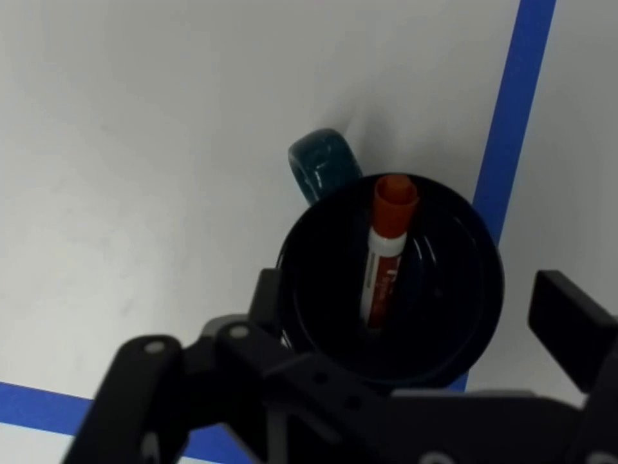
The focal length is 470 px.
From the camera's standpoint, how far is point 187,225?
29.1cm

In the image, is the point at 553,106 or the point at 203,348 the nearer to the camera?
the point at 203,348

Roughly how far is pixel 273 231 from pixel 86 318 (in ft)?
0.409

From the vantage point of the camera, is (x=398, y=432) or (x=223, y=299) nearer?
(x=398, y=432)

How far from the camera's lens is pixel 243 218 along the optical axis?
0.963 feet

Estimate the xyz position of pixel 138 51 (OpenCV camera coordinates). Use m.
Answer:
(-0.103, -0.109, 0.287)

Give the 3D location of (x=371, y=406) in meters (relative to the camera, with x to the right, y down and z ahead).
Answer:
(0.011, 0.031, 0.084)

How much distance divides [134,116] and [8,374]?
0.563 feet

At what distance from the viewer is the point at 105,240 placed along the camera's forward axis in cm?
28.8

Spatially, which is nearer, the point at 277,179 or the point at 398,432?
the point at 398,432

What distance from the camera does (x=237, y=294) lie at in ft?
0.966

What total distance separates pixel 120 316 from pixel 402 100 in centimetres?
22.0

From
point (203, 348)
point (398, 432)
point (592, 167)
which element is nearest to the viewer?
point (398, 432)

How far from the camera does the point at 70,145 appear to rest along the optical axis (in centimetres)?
28.6

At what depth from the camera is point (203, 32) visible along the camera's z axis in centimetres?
29.0

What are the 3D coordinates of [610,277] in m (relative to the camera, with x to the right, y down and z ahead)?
(0.200, 0.030, 0.310)

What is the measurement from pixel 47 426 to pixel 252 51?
0.260m

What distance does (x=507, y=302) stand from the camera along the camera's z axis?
30.6cm

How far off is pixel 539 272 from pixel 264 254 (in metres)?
0.174

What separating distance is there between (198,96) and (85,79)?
0.067 meters

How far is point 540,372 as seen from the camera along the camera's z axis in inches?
12.16

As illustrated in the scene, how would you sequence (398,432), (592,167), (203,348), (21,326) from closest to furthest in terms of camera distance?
(398,432) < (203,348) < (21,326) < (592,167)

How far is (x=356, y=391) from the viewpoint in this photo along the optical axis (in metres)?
0.088
